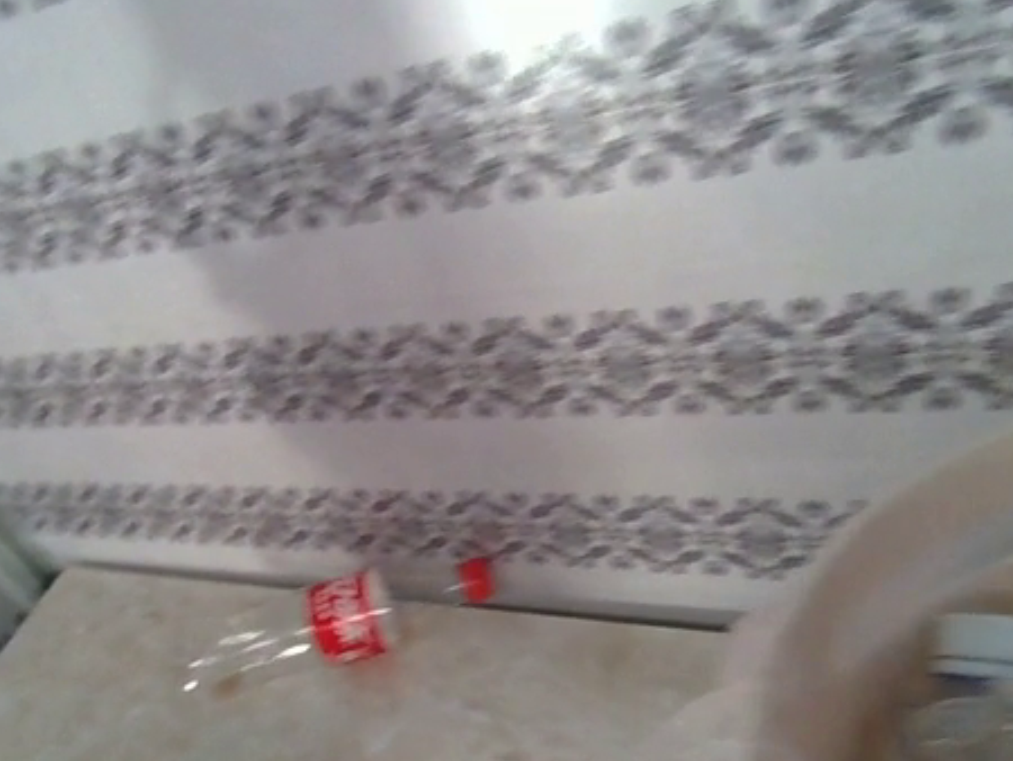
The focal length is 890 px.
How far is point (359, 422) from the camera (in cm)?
57.6
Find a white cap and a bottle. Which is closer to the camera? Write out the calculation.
White cap: pixel (980, 645), depth ~ 25.2 cm
Bottle: pixel (338, 622), depth ~ 61.2 cm
Depths: 25.2 < 61.2
Answer: white cap
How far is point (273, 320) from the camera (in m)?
0.535
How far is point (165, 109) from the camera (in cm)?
45.0
